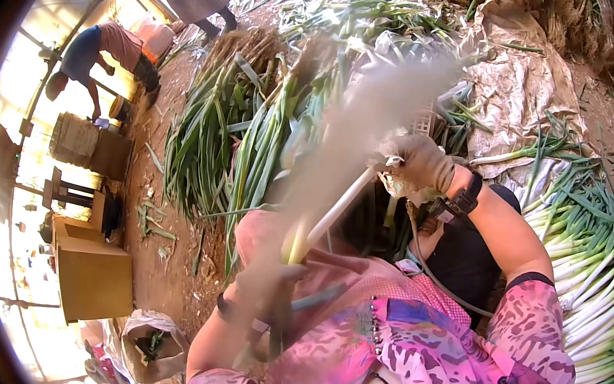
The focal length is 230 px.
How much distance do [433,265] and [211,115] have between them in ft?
2.835

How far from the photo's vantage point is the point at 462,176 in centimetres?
28.2

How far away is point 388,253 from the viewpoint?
31.05 inches

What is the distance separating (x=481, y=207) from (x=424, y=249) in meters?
0.385

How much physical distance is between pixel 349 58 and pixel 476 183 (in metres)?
0.666

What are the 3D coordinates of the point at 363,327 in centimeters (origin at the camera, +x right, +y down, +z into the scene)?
(7.4, 18.9, 27.4)

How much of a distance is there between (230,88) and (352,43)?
1.680 ft

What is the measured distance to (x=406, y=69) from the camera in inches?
33.93

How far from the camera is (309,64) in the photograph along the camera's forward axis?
29.82 inches

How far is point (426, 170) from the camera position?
0.309 meters

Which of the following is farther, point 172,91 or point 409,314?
point 172,91

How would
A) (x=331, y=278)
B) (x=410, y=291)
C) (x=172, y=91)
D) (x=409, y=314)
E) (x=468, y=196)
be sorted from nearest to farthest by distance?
(x=468, y=196) → (x=409, y=314) → (x=410, y=291) → (x=331, y=278) → (x=172, y=91)

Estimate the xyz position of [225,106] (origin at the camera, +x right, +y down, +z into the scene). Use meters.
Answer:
(-0.324, -0.331, 0.823)

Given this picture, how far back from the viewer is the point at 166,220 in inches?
53.18

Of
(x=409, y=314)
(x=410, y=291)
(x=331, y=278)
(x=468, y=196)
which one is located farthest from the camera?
(x=331, y=278)

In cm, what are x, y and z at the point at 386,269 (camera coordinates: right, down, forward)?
(19.0, 18.9, 51.7)

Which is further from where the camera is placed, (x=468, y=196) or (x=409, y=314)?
(x=409, y=314)

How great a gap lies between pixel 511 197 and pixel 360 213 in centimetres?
54.2

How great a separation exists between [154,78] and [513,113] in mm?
2986

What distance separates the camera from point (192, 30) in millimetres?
2349

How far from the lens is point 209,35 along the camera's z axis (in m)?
1.814

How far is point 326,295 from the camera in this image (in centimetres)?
45.7
